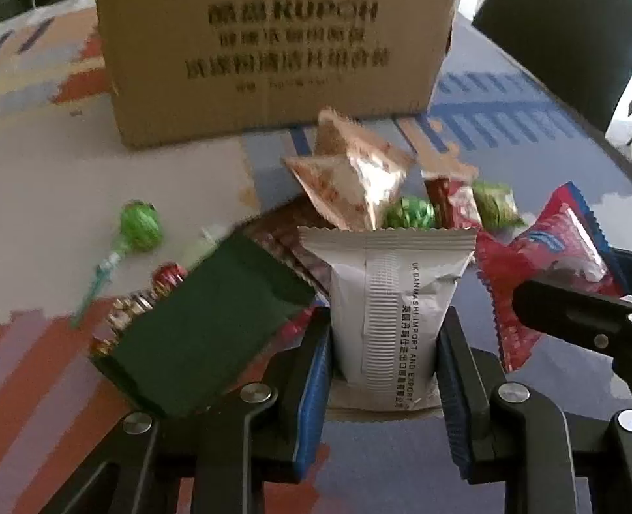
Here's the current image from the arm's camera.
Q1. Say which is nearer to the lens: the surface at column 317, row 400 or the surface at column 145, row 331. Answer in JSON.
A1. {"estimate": "surface at column 317, row 400"}

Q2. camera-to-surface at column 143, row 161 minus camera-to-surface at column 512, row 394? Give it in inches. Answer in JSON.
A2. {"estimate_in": 6.8}

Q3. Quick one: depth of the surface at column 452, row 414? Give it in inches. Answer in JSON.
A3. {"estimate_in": 3.3}

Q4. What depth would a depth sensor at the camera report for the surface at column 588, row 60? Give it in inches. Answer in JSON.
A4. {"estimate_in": 21.0}

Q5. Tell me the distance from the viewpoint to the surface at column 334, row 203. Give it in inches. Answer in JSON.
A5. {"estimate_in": 7.9}

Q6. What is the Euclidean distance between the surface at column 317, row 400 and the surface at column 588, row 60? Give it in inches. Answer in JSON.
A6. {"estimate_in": 29.9}

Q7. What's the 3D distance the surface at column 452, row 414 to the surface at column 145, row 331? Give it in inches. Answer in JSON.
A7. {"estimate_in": 4.7}

